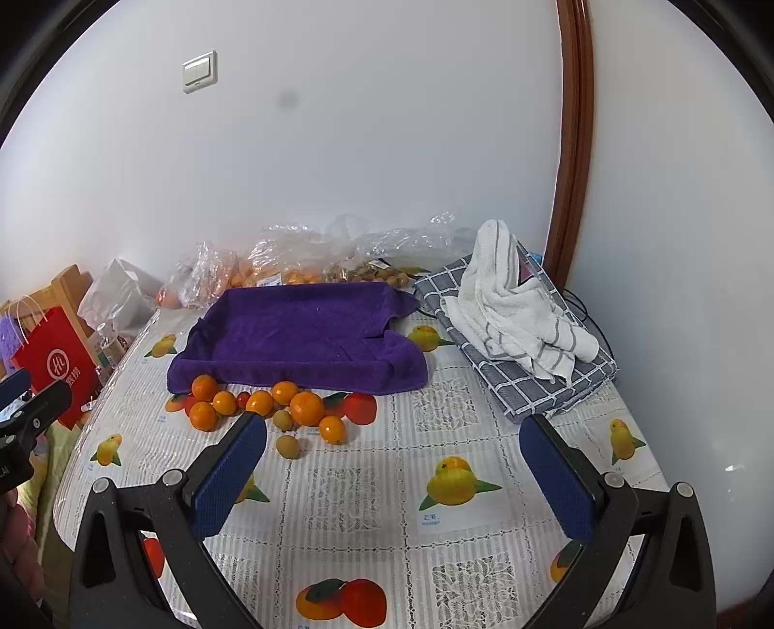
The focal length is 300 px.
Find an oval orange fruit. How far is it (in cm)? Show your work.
Location: (307, 409)
Endpoints: (307, 391), (307, 426)
Apparent span = 426 − 391 = 35 px
Physical span ≈ 4.1 cm
Distance from the camera = focal length × physical span / apparent span = 300 × 4.1 / 35 = 35.1 cm
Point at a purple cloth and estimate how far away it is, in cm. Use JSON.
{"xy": [310, 335], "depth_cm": 46.8}
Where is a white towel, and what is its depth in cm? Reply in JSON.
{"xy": [506, 320], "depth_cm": 38.7}
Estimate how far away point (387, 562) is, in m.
0.213
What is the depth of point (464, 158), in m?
0.527
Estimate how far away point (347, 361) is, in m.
0.378
